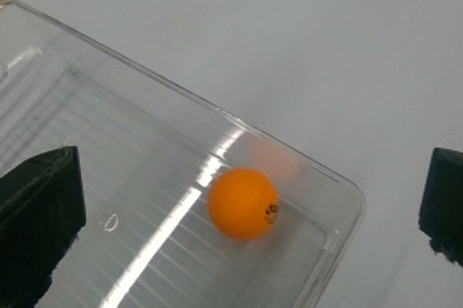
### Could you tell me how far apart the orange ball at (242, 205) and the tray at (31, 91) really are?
Approximately 21.7 centimetres.

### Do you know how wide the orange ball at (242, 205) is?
I'd say 3.7 centimetres.

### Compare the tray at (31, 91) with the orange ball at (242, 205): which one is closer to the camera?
The closer one is the orange ball.

